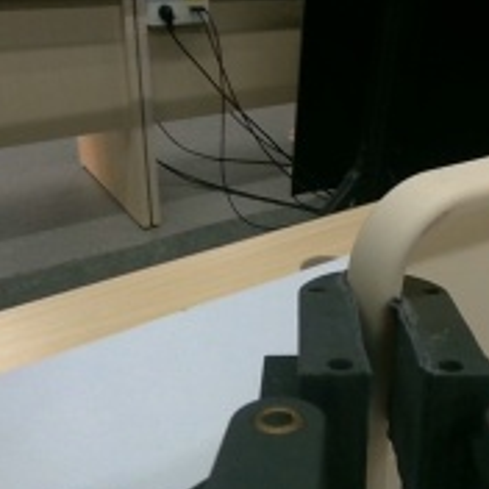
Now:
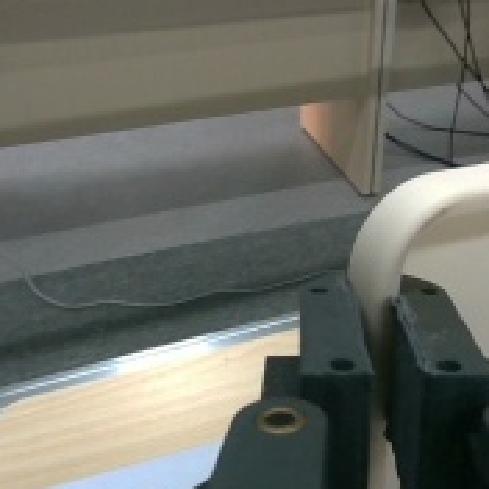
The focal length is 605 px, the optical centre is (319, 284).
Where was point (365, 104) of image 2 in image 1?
[132, 136]
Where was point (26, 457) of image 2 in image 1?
out of view
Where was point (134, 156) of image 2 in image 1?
out of view
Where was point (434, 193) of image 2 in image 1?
moved
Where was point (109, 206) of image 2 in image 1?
out of view
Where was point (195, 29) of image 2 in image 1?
out of view
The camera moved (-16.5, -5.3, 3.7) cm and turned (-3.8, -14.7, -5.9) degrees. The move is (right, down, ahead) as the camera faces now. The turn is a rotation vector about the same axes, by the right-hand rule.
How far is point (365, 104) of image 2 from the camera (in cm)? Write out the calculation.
Same point in image 1: (132, 136)
Lens distortion: small
With the camera's turn undone = (132, 136) rotated by (3.8, 14.7, 5.9) degrees = (308, 89)
Shift in x = 308 - 365 = -57 px
Pixels from centre = 308 - 319 = -11 px
Depth = (focal length * move right - pixels from centre * move ahead) / shift = (605 * (-16.5) - (-11) * 3.7) / (-57) = (-9982.5 - (-40.7)) / (-57) = -9941.8 / (-57) = 174.4 cm
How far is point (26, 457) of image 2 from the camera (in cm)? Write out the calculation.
Same point in image 1: out of view, so can't triangulate
Depth ≈ 38.4 cm
